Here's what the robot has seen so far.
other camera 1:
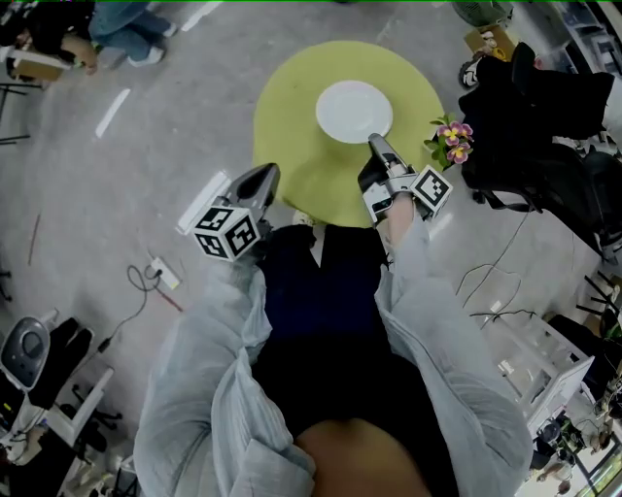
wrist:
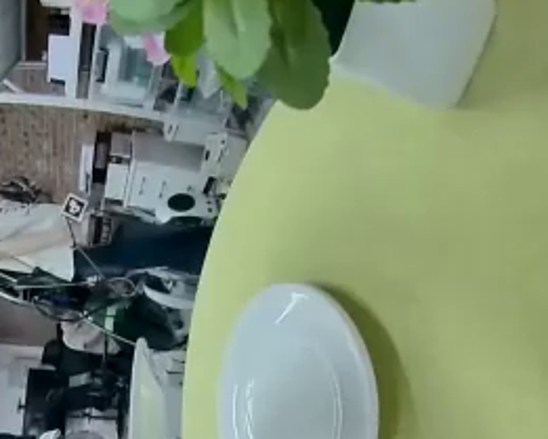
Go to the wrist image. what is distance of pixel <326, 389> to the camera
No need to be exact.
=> Approx. 15 centimetres
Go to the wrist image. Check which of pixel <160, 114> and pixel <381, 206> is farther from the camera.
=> Pixel <160, 114>
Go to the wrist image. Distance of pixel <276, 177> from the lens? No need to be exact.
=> Approx. 26 centimetres
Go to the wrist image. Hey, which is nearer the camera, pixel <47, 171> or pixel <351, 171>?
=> Pixel <351, 171>
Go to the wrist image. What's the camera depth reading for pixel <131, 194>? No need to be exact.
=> Approx. 208 centimetres
